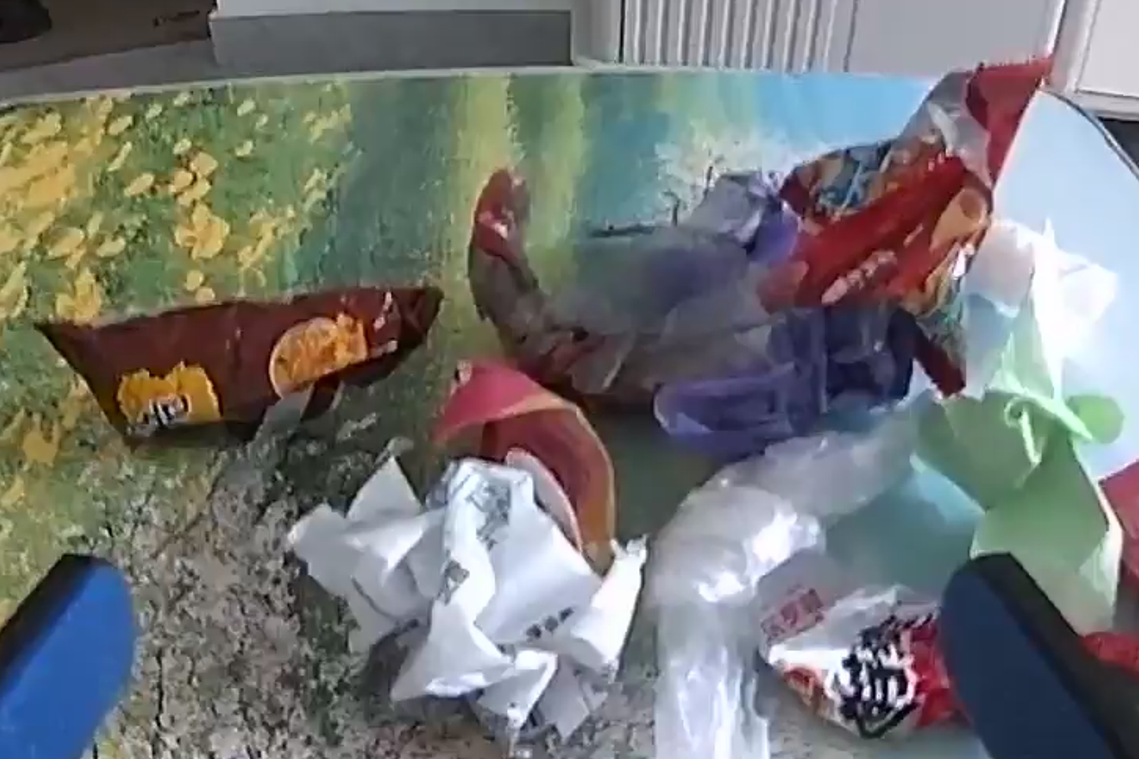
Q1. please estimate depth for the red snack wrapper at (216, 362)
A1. Approximately 24.2 cm.

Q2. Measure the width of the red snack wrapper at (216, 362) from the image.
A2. Approximately 3.3 cm.

